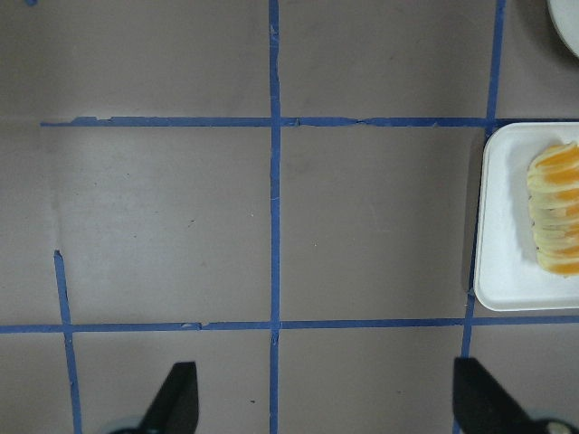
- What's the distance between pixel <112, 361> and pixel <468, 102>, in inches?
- 20.2 inches
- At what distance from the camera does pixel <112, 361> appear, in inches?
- 20.1 inches
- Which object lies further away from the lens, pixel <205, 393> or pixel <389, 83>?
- pixel <205, 393>
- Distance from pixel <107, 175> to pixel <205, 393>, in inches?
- 11.4 inches
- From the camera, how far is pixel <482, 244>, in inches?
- 19.6 inches
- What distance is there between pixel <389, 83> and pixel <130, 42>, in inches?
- 10.8 inches
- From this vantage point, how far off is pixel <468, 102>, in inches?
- 18.2 inches
